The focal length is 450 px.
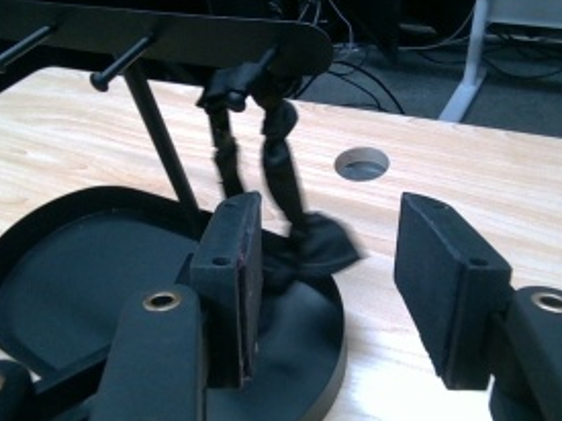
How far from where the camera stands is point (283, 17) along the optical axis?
176.7 centimetres

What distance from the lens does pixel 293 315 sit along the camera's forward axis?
0.299 metres

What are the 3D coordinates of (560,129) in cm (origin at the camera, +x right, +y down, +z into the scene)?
(87.4, -25.2, 135.6)

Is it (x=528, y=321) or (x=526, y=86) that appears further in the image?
(x=526, y=86)

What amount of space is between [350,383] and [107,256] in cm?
22.2

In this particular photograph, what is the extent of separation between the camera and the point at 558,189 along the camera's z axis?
1.130 ft

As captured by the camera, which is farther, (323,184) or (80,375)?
(323,184)

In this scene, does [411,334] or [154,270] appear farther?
[154,270]

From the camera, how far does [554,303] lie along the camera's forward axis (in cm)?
6.8

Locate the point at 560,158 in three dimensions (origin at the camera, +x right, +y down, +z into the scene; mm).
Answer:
(238, -44, 368)

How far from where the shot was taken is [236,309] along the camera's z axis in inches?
2.97

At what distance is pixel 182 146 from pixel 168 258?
0.157 m

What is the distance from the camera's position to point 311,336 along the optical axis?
286 mm

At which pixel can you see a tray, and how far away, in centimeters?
(66, 276), 36.0 centimeters

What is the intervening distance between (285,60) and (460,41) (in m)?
1.835

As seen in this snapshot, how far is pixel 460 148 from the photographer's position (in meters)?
0.398

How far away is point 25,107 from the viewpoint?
0.597 metres

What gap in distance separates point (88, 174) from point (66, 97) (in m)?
0.198
